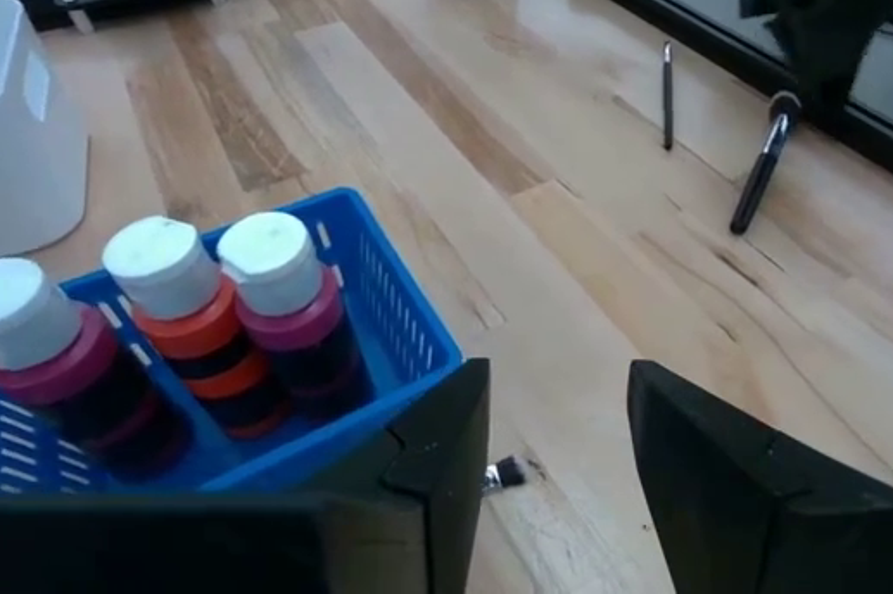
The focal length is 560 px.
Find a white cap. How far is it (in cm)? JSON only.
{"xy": [18, 318], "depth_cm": 15.5}
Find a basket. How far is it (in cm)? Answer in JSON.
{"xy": [14, 461], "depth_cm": 18.6}
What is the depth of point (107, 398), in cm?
18.5
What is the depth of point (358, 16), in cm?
48.9
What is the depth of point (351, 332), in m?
0.21
